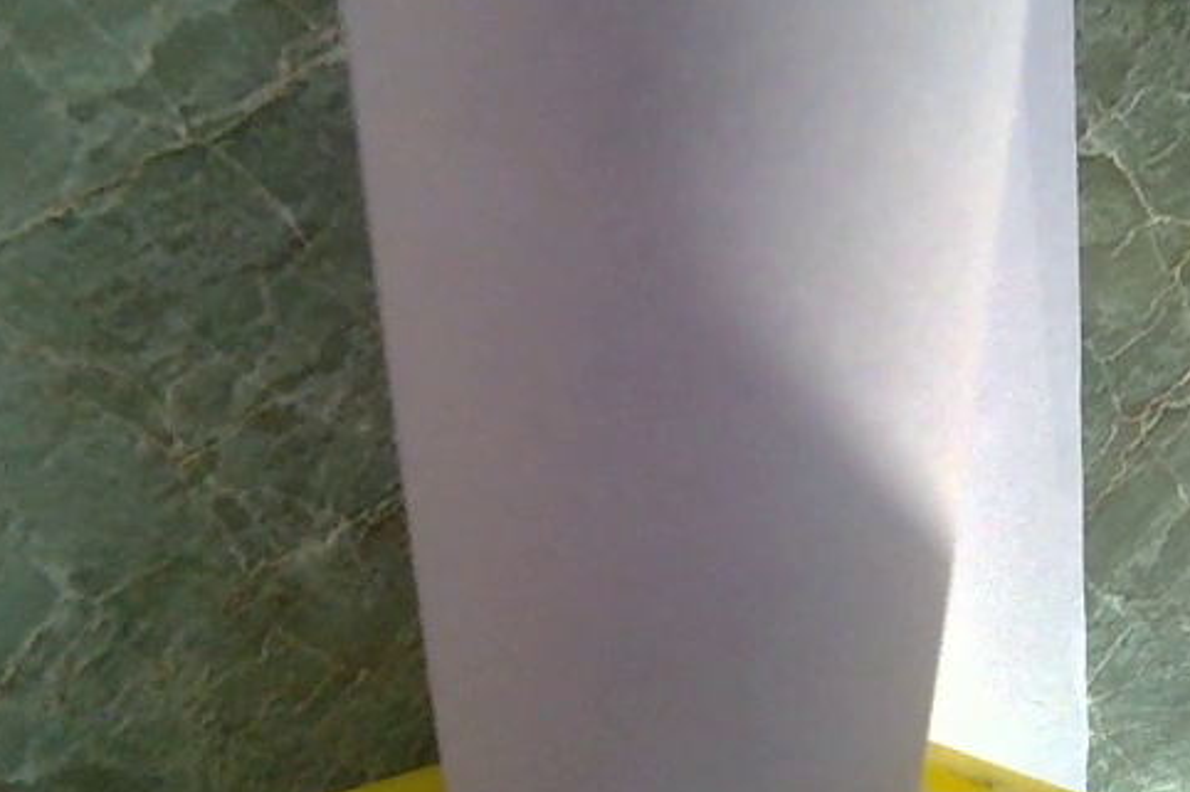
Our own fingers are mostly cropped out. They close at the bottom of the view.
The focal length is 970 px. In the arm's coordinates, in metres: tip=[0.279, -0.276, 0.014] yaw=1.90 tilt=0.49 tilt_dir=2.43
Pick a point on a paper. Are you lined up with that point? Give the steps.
Paper: at (687, 85)
Spot straight below the gripper: (681, 766)
Error right in the picture ≈ -0.016 m
Error up in the picture ≈ 0.059 m
Picture right, in the arm's axes = (cos(yaw), sin(yaw)) = (cos(1.90), sin(1.90)) = (-0.323, 0.946)
Picture up, in the arm's axes = (-sin(yaw), cos(yaw)) = (-0.946, -0.323)
Move = error right * picture right + error up * picture up = -0.016 * (-0.323, 0.946) + 0.059 * (-0.946, -0.323) = (-0.051, -0.034) m
Goal = tip + move = (0.279, -0.276) + (-0.051, -0.034) = (0.228, -0.310) m
Length of the move = sqrt((-0.051)^2 + (-0.034)^2) = 0.061 m
Lined up (within 0.02 m)? 0.061 >= 0.02, so no
